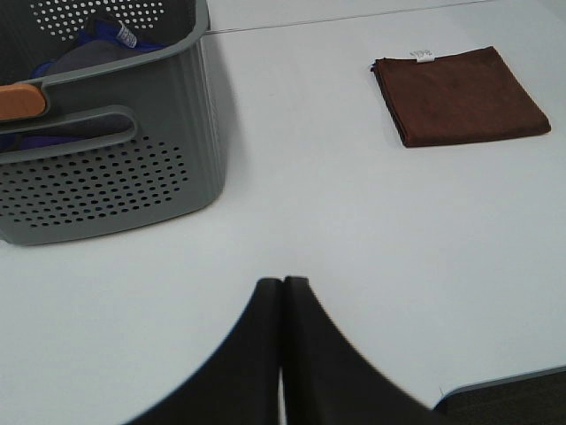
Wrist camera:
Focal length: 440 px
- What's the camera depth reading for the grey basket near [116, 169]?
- around 37.6 cm
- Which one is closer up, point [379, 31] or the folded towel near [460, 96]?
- the folded towel near [460, 96]
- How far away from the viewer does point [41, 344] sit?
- around 37.5 cm
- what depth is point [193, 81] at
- around 34.0 cm
